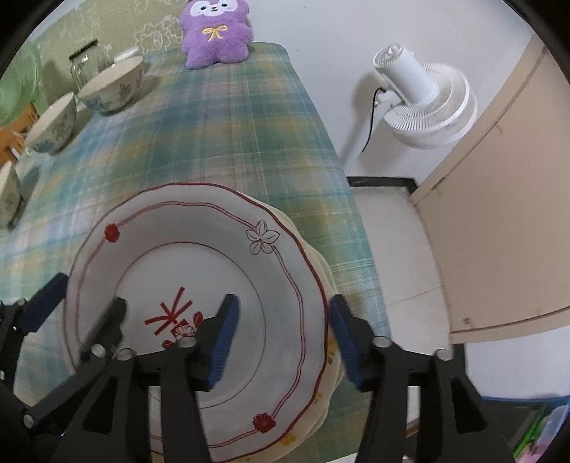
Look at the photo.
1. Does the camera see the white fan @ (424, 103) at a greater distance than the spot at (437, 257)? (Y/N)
N
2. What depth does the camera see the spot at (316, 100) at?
58.4 centimetres
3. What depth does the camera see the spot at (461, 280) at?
84.2 centimetres
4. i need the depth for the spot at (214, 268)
13.9 centimetres
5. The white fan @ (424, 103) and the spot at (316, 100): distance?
34.0 centimetres
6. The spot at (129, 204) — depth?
12.3 centimetres
